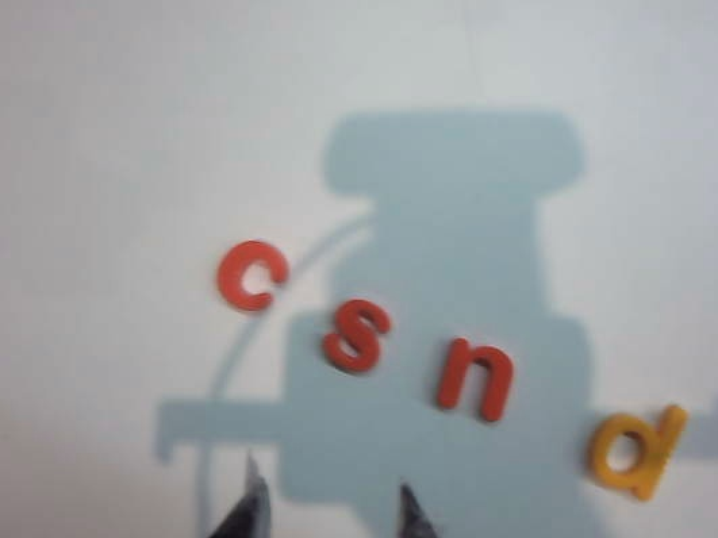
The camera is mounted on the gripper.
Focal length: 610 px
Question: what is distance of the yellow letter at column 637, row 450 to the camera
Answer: approx. 197 millimetres

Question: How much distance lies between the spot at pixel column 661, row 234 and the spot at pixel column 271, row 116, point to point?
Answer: approx. 137 millimetres

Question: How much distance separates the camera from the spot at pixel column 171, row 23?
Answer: approx. 220 millimetres

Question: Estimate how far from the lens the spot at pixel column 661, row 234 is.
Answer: approx. 198 millimetres

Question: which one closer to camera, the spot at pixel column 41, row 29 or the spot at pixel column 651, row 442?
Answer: the spot at pixel column 651, row 442

